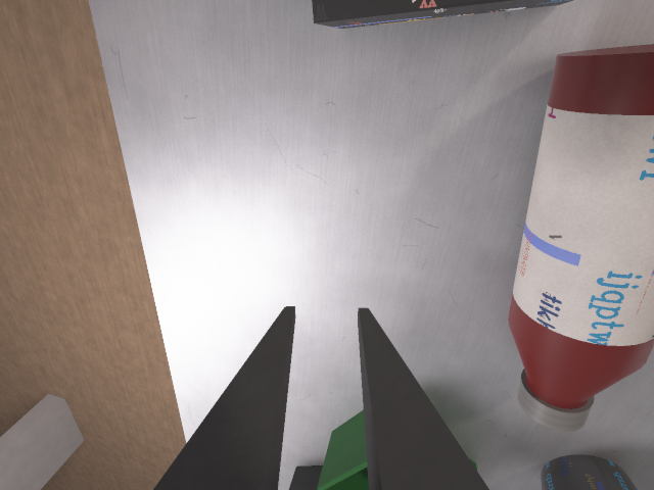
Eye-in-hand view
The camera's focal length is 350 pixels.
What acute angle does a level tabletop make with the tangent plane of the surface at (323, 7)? Approx. 0°
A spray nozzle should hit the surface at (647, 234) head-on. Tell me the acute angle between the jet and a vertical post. Approx. 1°
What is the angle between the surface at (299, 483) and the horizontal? Approx. 90°
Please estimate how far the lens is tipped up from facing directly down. Approx. 32°
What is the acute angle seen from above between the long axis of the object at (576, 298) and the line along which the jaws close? Approx. 84°
